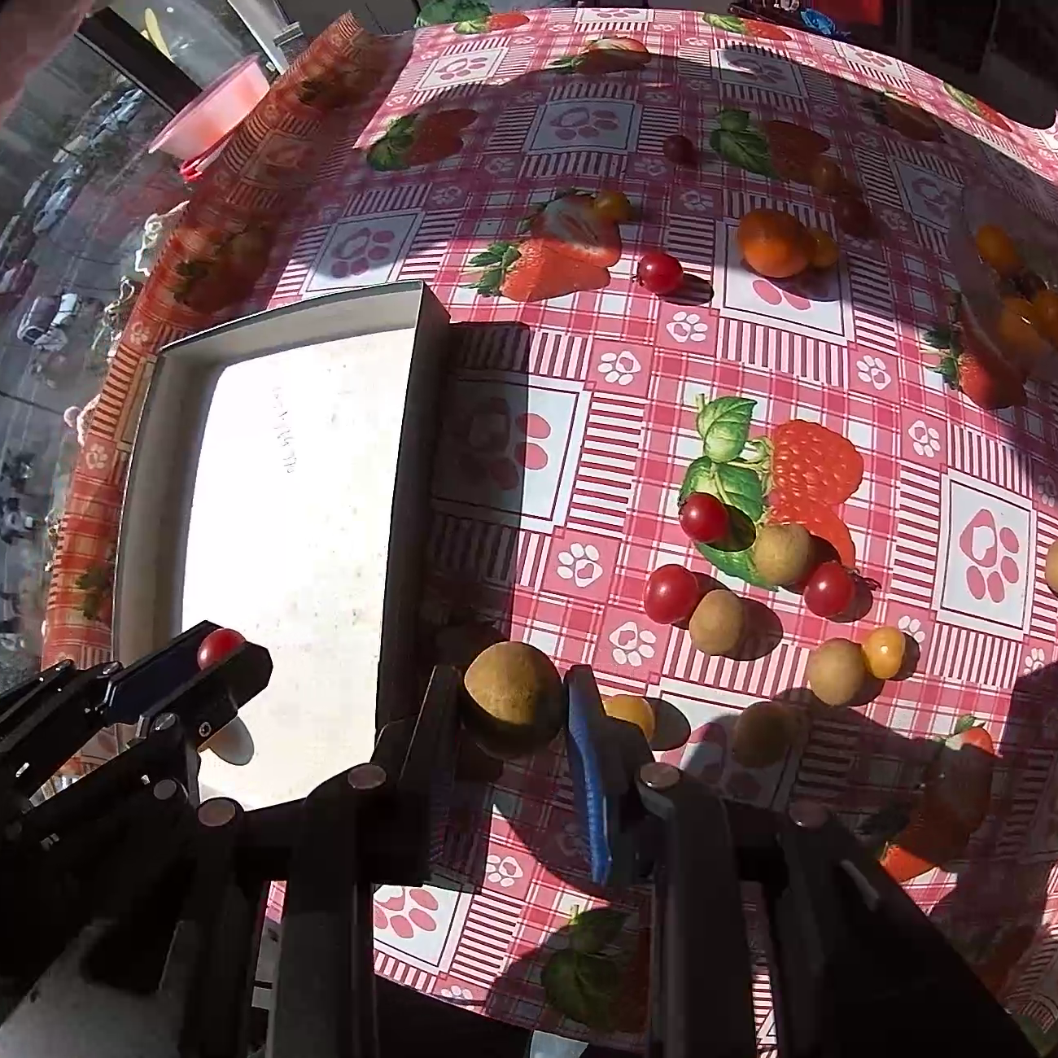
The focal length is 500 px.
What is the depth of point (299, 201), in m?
0.30
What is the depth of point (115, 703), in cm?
12.4
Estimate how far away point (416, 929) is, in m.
0.21
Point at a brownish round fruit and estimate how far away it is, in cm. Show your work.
Location: (514, 710)
Edges: (502, 643), (520, 755)
Size in the image = √((520 − 502)² + (755 − 643)²) = 113 px
Physical size ≈ 2.6 cm
Distance from the camera = focal length × physical size ÷ size in the image = 500 × 2.6 ÷ 113 = 11.5 cm
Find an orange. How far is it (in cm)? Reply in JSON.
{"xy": [772, 240], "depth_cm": 17.4}
